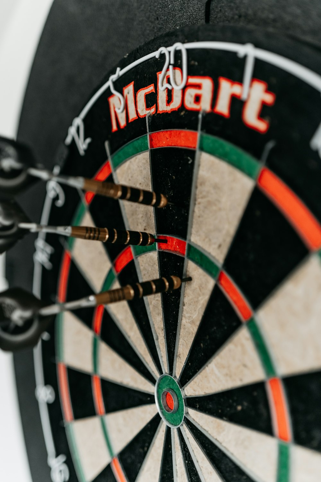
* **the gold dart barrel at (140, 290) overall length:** 0.06 meters.
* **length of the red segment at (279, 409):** 0.04 meters.
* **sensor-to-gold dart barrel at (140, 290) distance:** 0.37 meters.
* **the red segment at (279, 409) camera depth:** 0.33 meters.
